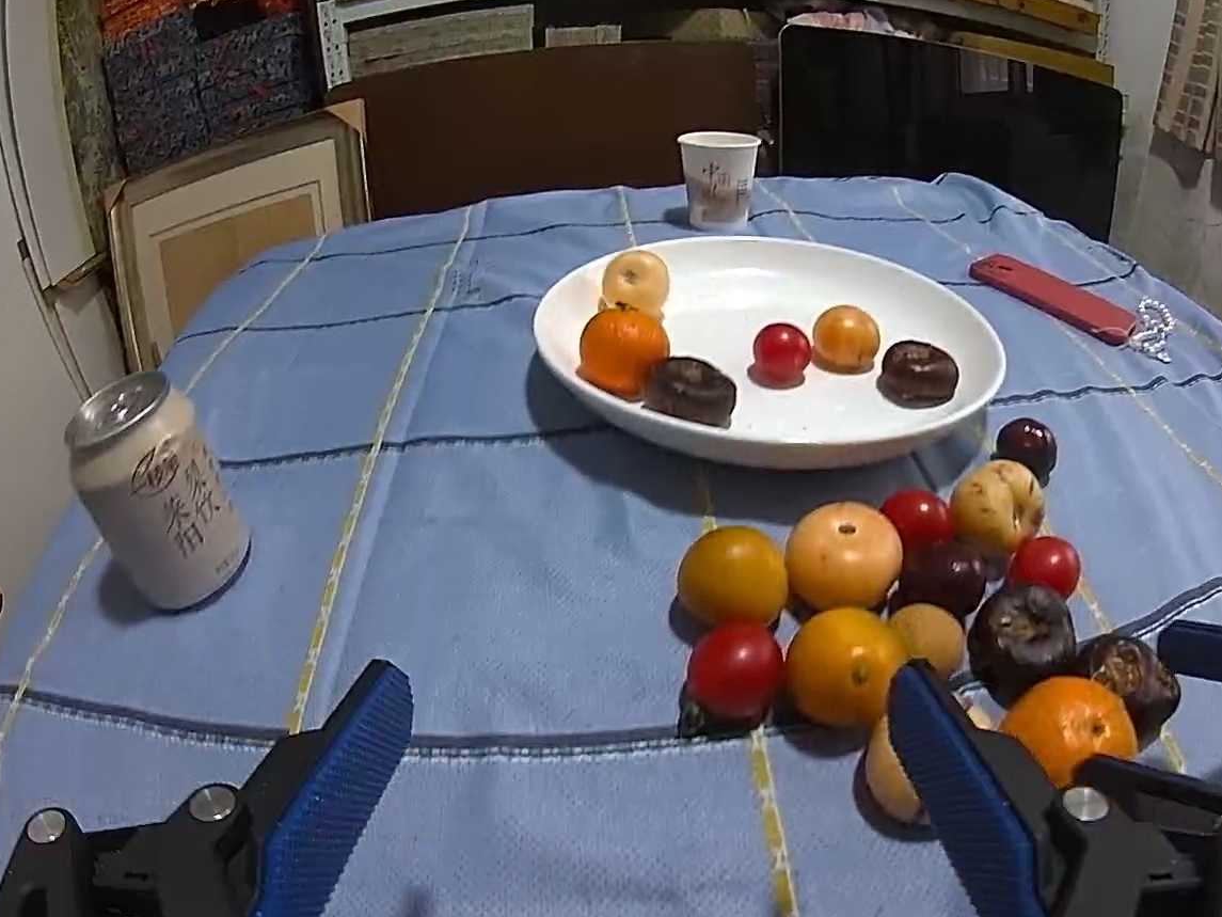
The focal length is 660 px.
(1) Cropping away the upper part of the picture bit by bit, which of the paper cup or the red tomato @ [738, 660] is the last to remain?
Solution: the red tomato
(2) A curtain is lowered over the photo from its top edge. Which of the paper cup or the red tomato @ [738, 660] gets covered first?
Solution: the paper cup
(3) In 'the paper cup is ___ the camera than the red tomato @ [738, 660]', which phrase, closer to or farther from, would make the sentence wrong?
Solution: closer to
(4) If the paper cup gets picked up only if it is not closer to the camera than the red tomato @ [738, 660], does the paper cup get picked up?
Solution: yes
